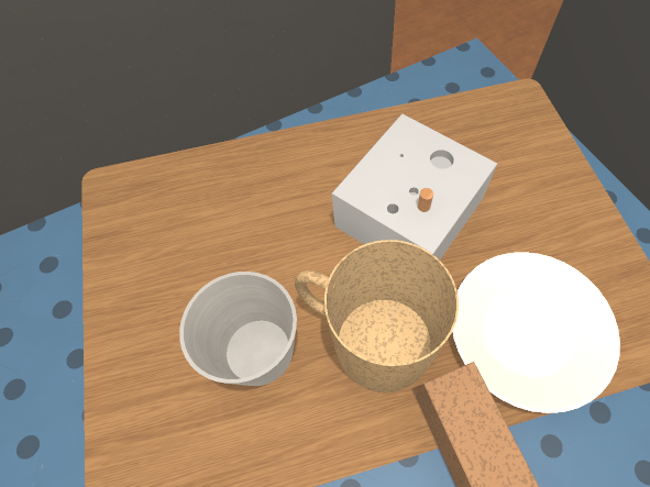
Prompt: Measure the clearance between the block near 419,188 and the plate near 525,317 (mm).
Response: 32

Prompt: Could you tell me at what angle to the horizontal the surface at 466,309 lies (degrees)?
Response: 32

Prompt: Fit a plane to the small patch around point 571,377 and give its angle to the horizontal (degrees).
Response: 29

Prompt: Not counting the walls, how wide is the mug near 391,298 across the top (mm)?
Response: 94

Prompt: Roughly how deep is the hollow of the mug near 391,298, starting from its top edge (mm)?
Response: 115

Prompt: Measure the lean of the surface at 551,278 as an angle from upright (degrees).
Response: 58

